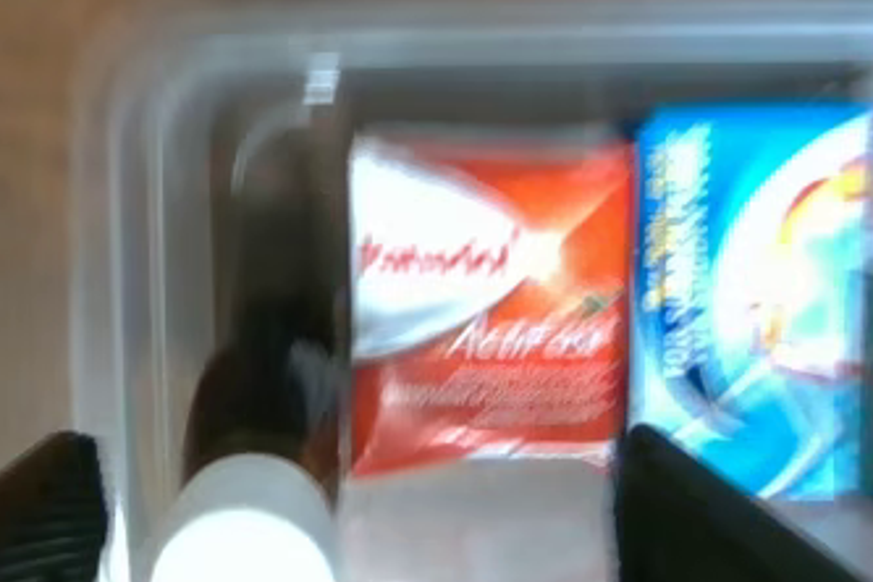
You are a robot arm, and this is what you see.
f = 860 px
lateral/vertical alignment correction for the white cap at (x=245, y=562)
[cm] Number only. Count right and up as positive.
-1.3, -3.8
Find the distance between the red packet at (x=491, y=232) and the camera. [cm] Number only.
20.6
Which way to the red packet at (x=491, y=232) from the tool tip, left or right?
right
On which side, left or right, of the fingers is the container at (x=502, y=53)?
right
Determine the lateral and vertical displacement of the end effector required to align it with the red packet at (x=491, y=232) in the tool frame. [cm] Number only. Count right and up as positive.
3.8, -3.2
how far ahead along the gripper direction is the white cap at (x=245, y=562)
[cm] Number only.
1.9
